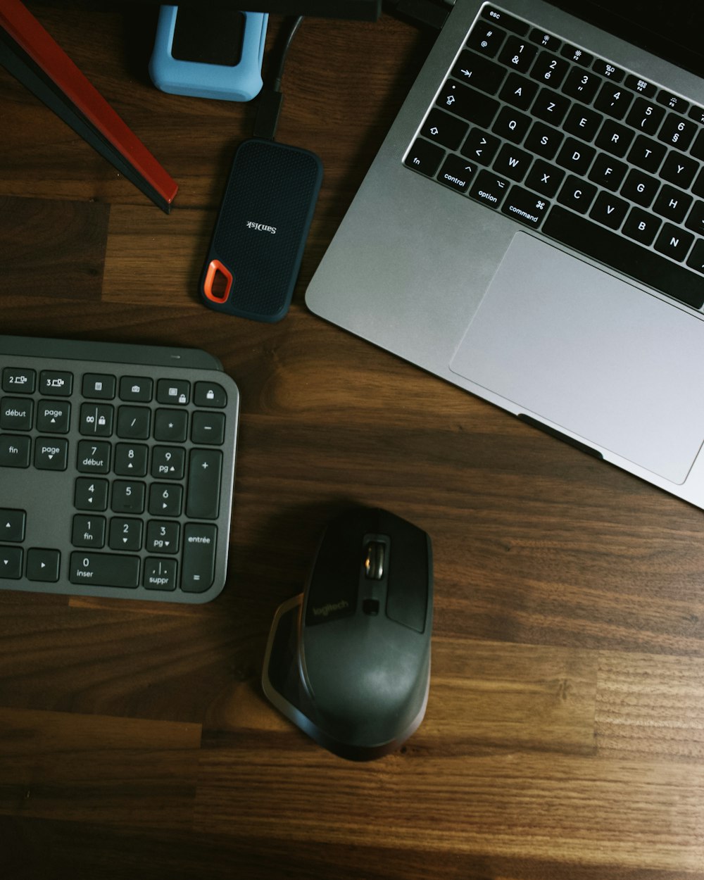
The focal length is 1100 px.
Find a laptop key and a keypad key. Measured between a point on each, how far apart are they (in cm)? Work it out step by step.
Laptop key: pixel (525, 207), depth ≈ 58.5 cm
Keypad key: pixel (104, 569), depth ≈ 56.8 cm
Difference in the image plane ≈ 29.1 cm
Depth difference = 58.5 - 56.8 = 1.7 cm
Distance = √(difference in the image plane² + depth difference²) = √(29.1² + 1.7²) = 29.1 cm
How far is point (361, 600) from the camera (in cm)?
53.3
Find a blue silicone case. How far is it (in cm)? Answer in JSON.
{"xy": [205, 73], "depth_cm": 59.3}
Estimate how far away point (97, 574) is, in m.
0.57
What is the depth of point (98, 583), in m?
0.57
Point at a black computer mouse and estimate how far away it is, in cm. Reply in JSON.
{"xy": [357, 636], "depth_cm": 52.7}
